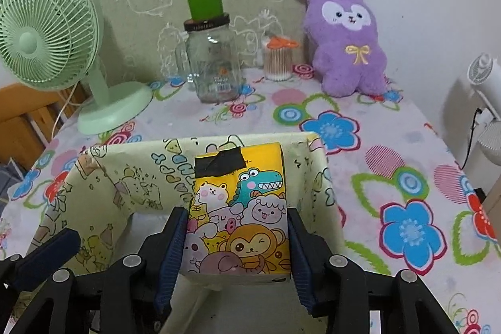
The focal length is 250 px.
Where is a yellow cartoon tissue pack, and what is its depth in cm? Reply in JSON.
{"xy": [237, 237], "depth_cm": 10.2}
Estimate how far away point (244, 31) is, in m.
0.451
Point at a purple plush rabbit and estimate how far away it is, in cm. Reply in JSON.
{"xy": [350, 59], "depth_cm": 33.4}
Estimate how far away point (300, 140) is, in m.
0.163
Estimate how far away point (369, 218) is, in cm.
20.6
